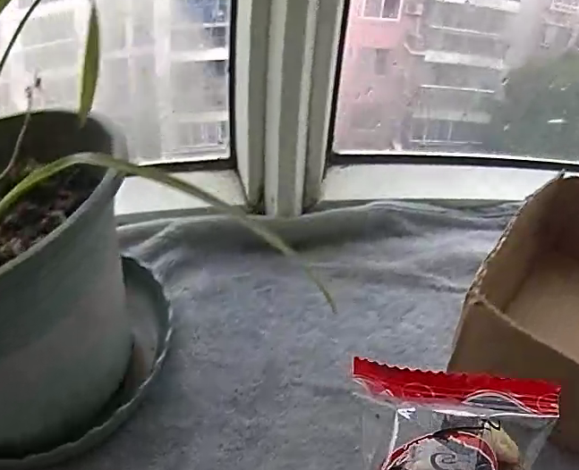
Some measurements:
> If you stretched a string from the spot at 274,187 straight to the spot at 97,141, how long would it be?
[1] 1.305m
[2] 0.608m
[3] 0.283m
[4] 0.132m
[4] 0.132m
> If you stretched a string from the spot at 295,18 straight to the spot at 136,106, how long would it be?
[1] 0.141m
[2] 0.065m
[1] 0.141m
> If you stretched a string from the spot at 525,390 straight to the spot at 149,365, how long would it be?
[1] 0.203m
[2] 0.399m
[1] 0.203m
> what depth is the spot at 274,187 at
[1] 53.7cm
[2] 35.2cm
[2] 35.2cm
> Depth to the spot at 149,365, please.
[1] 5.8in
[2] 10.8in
[2] 10.8in
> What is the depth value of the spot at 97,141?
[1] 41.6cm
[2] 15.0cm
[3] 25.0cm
[3] 25.0cm
